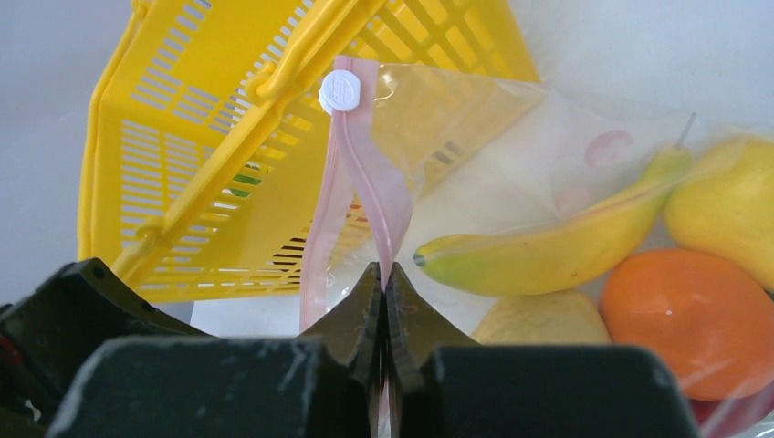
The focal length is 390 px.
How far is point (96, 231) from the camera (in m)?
0.395
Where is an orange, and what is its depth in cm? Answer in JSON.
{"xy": [680, 319], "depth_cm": 22.2}
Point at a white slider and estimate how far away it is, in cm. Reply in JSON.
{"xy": [339, 91], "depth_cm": 14.9}
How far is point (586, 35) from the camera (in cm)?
35.3
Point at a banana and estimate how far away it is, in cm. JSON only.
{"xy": [548, 251], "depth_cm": 24.9}
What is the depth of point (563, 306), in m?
0.250
